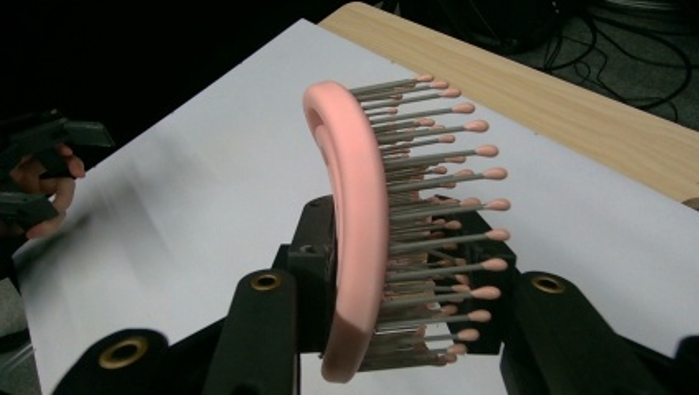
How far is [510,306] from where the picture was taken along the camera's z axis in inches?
2.80

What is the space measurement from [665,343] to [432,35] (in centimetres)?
42.5

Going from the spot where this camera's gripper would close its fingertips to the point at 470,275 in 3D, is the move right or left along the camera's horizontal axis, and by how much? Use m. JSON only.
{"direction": "right", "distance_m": 0.017}

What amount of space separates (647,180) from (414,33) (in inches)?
13.31

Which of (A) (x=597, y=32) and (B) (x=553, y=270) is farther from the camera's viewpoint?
(A) (x=597, y=32)

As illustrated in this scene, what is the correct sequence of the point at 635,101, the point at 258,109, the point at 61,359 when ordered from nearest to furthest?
the point at 61,359
the point at 258,109
the point at 635,101

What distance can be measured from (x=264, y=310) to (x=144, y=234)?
15.87 inches

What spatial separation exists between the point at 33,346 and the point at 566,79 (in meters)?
1.510

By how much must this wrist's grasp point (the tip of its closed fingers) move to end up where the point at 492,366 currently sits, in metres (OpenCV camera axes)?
(0.092, 0.113, 0.139)

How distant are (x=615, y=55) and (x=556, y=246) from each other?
1358 millimetres

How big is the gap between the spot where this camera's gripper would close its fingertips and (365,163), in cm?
5.0

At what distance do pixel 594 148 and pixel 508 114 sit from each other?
9.0 cm

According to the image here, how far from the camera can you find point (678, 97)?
1.114 metres

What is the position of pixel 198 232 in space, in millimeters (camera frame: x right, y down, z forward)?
(-161, 38, 383)

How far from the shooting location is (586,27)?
136.0cm

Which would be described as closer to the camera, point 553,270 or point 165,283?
point 553,270

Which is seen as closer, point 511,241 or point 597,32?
point 511,241

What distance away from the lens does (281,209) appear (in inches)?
14.64

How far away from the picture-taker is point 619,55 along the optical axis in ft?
4.110

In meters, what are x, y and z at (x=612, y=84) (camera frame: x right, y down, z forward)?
(0.887, -0.380, 1.196)

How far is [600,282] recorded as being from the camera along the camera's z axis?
26.2 centimetres

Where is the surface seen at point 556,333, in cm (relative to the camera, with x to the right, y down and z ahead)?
(3.3, 2.2, 5.7)

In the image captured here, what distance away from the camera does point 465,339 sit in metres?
0.078

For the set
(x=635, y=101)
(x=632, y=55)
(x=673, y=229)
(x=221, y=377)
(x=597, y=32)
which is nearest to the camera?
(x=221, y=377)

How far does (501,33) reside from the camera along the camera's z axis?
1.319 meters

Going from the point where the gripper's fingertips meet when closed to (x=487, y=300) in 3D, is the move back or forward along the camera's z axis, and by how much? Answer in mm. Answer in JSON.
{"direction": "back", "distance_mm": 37}

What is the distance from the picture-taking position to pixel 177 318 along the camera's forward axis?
33.4 centimetres
